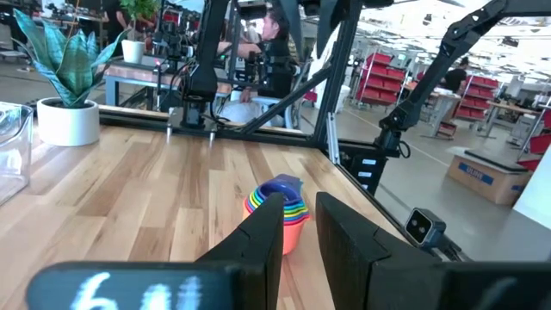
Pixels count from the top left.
I need to know: is the spot at pixel x=289, y=170 over 28cm from the camera? True or false? true
How far back from the lens is the spot at pixel x=410, y=27 (centimetres)? Tell me briefly. 391.1cm.
Which of the spot at pixel x=530, y=86 and the spot at pixel x=70, y=136 is the camera farther from? Tell me briefly. The spot at pixel x=530, y=86, it's more distant.
The spot at pixel x=199, y=112 is further than the spot at pixel x=202, y=183 by how much (centimetres)? Tell me briefly. The spot at pixel x=199, y=112 is farther by 22.2cm.
What's the depth to the spot at pixel x=444, y=171 (centimetres)? Tell me briefly. It's 387.1cm away.
I'm wondering how far the spot at pixel x=289, y=170 is from the spot at pixel x=530, y=86. In centimetres, please. Tell me briefly. It comes to 483.8cm.
